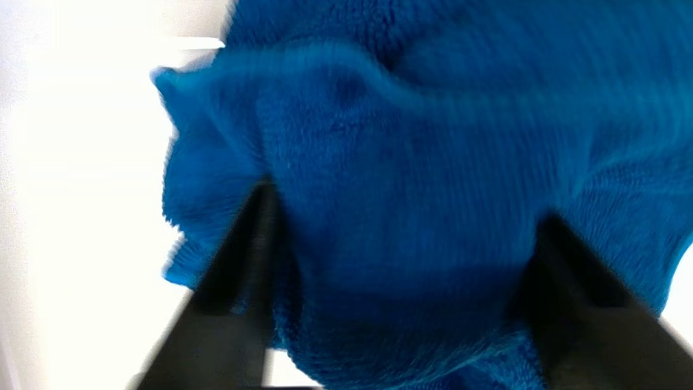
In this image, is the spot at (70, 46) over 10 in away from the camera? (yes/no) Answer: No
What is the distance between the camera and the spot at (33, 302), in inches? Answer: 6.8 in
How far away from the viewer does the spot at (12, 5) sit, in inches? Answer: 5.7 in
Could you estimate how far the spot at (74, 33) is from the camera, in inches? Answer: 5.7 in
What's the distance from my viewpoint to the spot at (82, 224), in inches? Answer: 6.5 in
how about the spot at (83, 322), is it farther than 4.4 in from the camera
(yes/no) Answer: Yes
